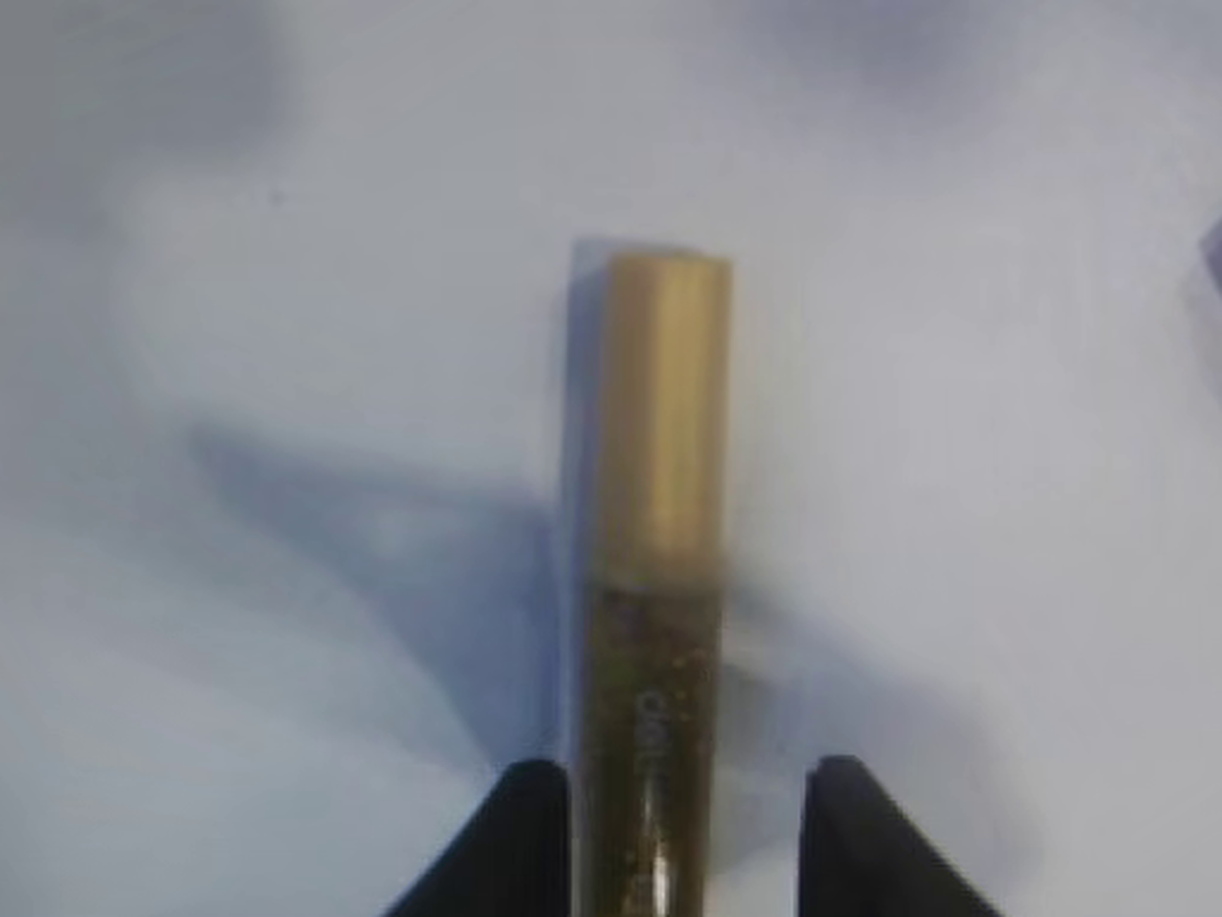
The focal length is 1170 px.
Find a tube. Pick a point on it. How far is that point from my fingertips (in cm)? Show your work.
Where the fingertips would meet: pixel (688, 841), depth ≈ 12.0 cm
Tube: pixel (653, 618), depth ≈ 11.4 cm
Ahead = object depth - fingertip depth = 11.4 - 12.0 = -0.6 cm
Right of the fingertips ≈ -0.3 cm
Down from the fingertips ≈ -2.3 cm
Total distance = sqrt(ahead^2 + right^2 + down^2) = sqrt((-0.6)^2 + (-0.3)^2 + (-2.3)^2) = 2.4 cm
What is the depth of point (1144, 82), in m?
0.114
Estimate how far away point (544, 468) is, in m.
0.119
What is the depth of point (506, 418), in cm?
11.8
